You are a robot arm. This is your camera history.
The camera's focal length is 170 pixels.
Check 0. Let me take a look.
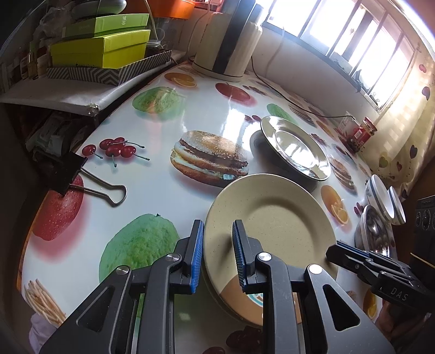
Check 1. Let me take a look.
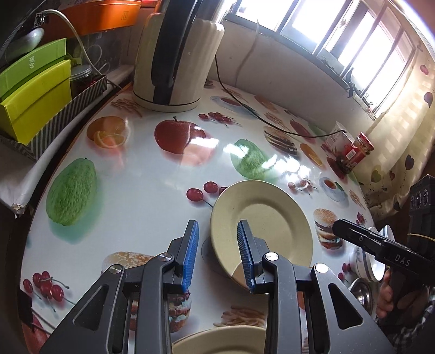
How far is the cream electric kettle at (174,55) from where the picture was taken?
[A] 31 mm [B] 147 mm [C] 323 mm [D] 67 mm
B
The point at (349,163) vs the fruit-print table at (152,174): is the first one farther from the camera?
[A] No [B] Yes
B
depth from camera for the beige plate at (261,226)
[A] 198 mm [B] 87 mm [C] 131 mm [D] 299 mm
A
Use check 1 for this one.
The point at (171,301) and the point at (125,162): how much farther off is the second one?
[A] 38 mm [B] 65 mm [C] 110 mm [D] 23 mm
B
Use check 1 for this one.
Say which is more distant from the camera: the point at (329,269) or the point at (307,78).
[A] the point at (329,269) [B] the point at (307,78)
B
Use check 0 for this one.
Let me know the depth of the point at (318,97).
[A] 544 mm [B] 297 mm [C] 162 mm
A
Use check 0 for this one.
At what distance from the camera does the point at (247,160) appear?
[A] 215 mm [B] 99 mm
A
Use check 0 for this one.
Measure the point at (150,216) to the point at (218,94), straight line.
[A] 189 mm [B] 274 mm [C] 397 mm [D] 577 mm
B
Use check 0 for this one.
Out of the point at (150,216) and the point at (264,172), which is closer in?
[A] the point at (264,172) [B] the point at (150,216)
B
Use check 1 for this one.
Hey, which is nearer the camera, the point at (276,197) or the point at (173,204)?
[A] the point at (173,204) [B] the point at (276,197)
A
